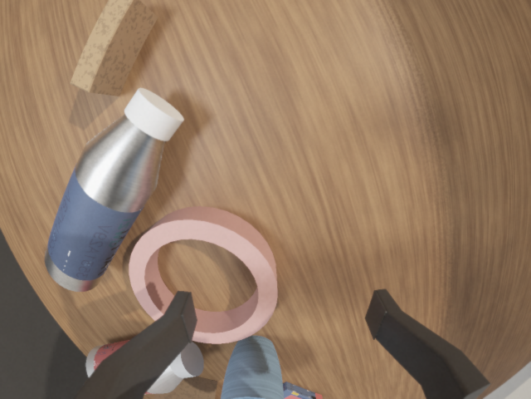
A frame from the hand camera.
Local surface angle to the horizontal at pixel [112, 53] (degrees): 90
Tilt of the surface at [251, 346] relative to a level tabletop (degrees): 80
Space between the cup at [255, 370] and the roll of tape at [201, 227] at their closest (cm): 1.6
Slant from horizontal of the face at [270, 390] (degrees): 89
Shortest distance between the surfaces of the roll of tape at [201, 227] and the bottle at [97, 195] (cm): 0.9
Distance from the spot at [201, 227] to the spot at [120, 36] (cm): 11.8
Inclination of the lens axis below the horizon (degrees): 73
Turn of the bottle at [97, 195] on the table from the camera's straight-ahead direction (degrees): 40
